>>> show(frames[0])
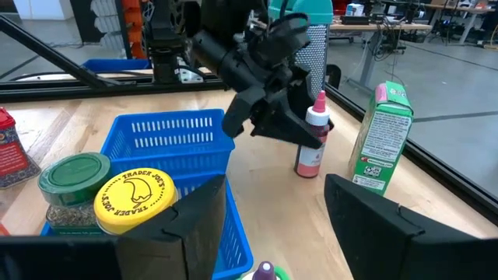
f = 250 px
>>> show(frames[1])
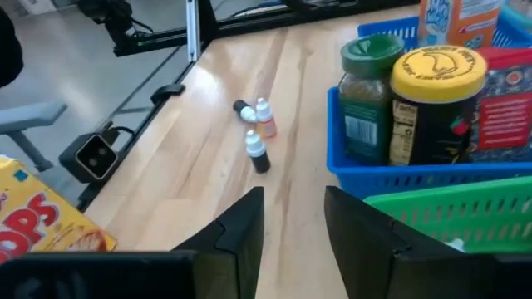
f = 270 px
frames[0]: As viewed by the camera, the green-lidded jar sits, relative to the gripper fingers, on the left.
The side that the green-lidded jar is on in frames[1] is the right.
